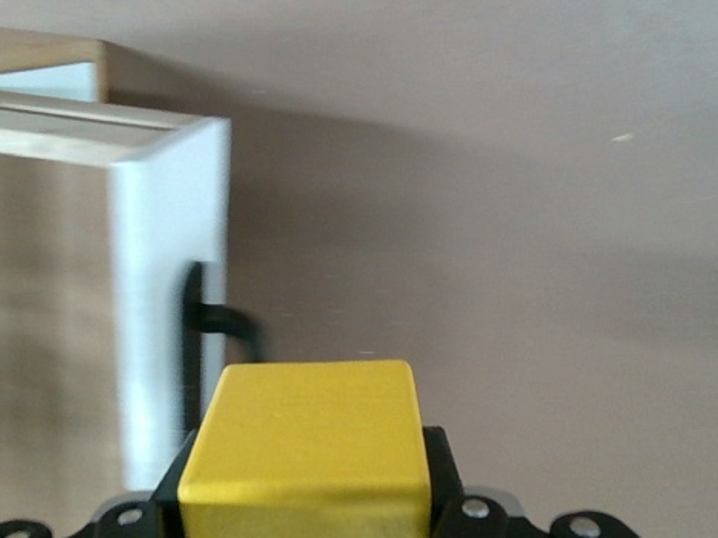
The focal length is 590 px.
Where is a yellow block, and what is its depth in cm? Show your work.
Position in the image: (307, 482)
Endpoints: (181, 482), (428, 482)
Size in the image = 428 - 181 = 247 px
Actual size ≈ 4.9 cm
Distance from the camera = focal length × actual size / size in the image = 590 × 4.9 / 247 = 11.7 cm
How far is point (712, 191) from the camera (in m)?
0.34
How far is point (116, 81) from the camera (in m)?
0.38
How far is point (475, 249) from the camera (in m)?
0.38
